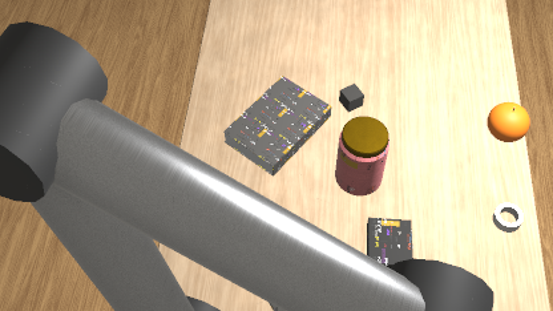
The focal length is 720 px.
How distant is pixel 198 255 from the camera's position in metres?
0.625

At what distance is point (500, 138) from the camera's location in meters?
1.344

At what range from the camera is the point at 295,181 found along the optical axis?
4.339ft

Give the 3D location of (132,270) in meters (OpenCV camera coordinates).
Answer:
(-0.154, 0.122, 0.770)

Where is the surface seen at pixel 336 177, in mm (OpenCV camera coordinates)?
(108, 39, 1304)

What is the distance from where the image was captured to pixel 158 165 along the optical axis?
1.976ft

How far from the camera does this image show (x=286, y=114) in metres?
1.364

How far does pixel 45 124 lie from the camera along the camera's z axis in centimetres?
56.7

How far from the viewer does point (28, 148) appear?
55.3 cm

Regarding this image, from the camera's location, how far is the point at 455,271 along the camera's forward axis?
2.242 feet

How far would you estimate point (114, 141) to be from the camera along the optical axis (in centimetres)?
59.3

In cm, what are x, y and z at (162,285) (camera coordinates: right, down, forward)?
(-13.1, 14.8, 83.3)
